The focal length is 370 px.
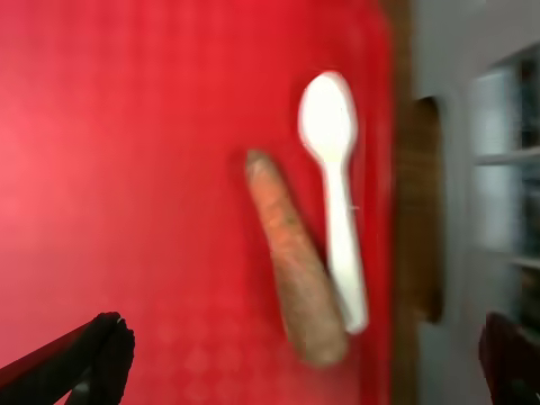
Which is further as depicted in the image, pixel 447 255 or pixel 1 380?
pixel 447 255

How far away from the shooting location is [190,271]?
22.3 centimetres

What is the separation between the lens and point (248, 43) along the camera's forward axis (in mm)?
234

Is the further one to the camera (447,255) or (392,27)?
(392,27)

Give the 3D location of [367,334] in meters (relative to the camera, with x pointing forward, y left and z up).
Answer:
(0.233, -0.064, -0.087)

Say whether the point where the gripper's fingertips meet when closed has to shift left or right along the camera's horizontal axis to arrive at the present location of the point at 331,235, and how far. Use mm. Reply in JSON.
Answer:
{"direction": "right", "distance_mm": 29}

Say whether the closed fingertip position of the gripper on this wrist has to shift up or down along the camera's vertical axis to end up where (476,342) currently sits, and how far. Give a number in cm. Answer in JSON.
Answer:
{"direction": "down", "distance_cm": 4.6}

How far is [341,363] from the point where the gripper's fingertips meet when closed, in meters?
0.16

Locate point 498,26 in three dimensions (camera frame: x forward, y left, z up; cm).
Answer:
(17.9, -12.0, 9.3)

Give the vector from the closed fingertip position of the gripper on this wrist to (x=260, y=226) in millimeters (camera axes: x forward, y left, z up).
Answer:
(135, 15, 19)

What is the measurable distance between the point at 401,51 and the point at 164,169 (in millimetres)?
181

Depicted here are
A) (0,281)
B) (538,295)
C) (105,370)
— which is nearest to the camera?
(105,370)

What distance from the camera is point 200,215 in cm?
22.5

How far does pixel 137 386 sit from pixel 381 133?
0.21 metres

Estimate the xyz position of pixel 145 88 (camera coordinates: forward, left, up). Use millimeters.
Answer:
(223, 72, 67)

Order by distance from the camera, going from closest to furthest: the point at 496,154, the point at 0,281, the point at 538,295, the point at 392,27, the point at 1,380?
the point at 1,380, the point at 538,295, the point at 496,154, the point at 0,281, the point at 392,27

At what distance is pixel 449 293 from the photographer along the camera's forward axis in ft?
0.72

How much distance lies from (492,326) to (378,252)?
0.15m

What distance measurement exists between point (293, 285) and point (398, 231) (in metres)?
0.09

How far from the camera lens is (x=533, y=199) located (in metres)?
0.16

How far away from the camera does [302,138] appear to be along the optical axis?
236 millimetres

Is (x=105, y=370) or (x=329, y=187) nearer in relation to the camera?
(x=105, y=370)

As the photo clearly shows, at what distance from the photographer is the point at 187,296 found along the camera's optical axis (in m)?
0.22

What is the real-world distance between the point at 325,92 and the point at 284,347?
16.2 cm

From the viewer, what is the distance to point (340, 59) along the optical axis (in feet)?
0.80

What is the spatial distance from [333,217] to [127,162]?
12.6cm

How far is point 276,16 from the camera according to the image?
238 mm
